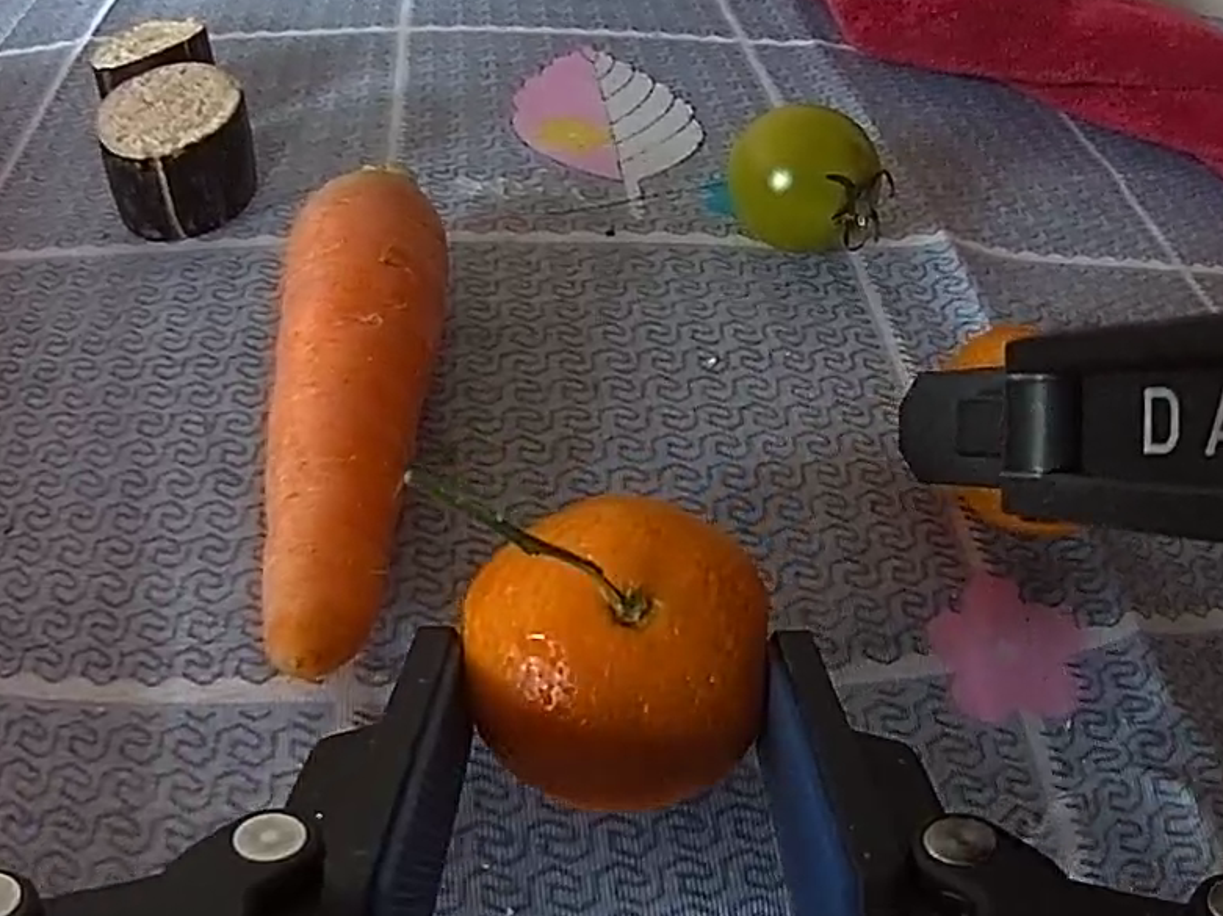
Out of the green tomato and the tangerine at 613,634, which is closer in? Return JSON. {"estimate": "tangerine"}
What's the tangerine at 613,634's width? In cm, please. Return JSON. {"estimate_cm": 3.6}
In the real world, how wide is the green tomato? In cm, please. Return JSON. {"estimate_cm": 3.5}
